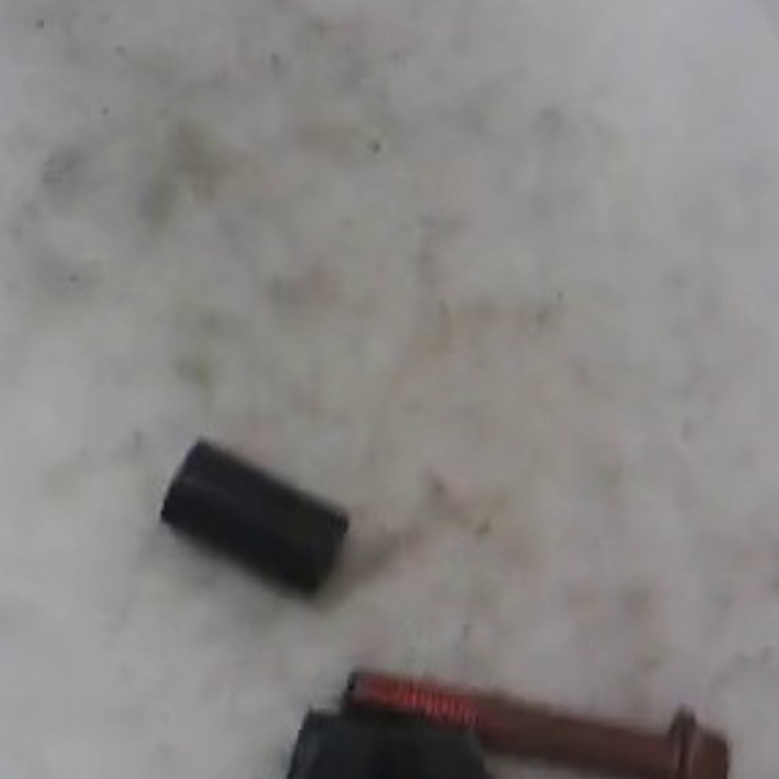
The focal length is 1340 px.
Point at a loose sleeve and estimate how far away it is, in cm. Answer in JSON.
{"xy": [252, 517], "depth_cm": 25.3}
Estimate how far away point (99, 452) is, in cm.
26.8
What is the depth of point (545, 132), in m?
0.30
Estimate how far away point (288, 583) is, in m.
0.26
